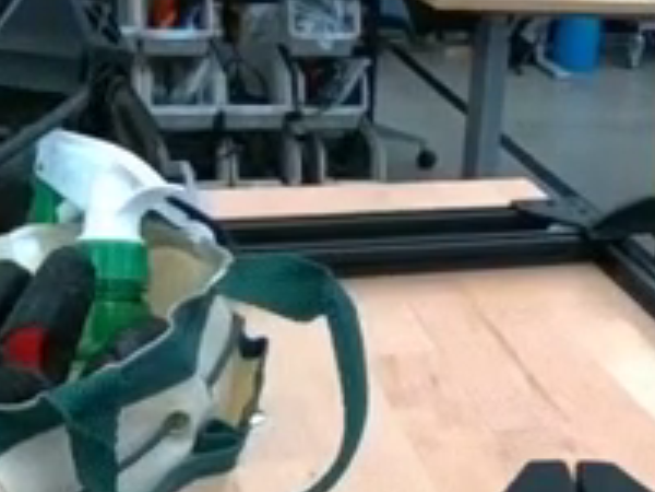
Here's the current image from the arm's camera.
the depth at the green spray bottle at (106, 185) in cm? Format: JSON
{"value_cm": 43.7}
Find the distance between the point at (496, 454) and the camera. [cm] Format: JSON
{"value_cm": 54.9}
Estimate the distance from the camera to the point at (489, 444). [cm] Format: JSON
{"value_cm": 55.8}
Is the point at (453, 352) less than 40 centimetres out from the lens? Format: JSON
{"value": false}
Find how much deeper the point at (578, 234) is than the point at (4, 375) in this image. [cm] Format: JSON
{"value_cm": 45.9}
Tell me the distance between the point at (4, 375) and the green spray bottle at (106, 185). [cm] Format: JSON
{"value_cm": 13.0}
Can you tell how far the point at (499, 431) is from the camera in cm? Format: JSON
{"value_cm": 56.9}
